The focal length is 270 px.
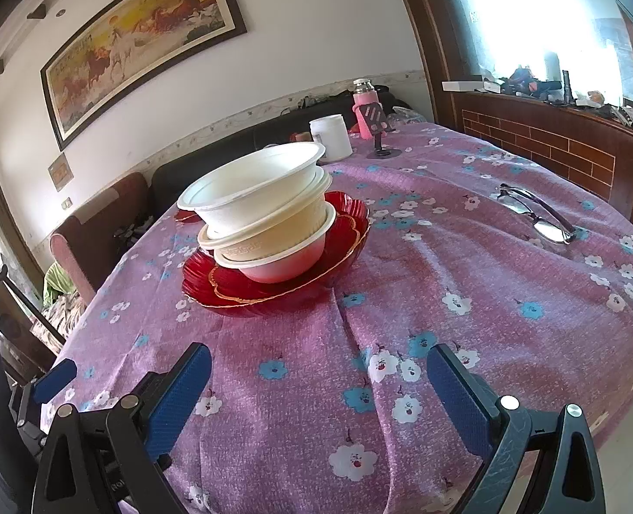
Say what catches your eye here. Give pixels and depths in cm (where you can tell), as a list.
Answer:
- pink flask [363,99]
- white plastic jar [332,137]: 58.3 cm

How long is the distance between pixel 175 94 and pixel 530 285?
85.55 inches

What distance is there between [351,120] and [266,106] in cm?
62.2

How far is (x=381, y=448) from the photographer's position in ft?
0.377

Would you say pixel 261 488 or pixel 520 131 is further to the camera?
pixel 520 131

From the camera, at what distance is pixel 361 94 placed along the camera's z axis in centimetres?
64.2

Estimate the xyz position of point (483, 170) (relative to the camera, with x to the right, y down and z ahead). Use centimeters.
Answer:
(28.9, -15.3, 38.1)

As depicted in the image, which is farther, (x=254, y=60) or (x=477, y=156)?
(x=254, y=60)

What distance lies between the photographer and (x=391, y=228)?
30.8 cm

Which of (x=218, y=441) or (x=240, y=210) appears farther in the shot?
(x=240, y=210)

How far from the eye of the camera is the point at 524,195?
0.833ft

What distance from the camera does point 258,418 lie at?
149 mm

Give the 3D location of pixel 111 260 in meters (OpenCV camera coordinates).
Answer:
(-1.203, 0.008, 1.230)

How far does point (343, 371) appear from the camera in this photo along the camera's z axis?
0.167 meters

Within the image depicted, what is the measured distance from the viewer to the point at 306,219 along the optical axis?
228 millimetres

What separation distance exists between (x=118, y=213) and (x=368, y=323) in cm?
178.3

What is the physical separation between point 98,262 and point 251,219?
150.1 cm

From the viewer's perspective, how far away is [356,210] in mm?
270
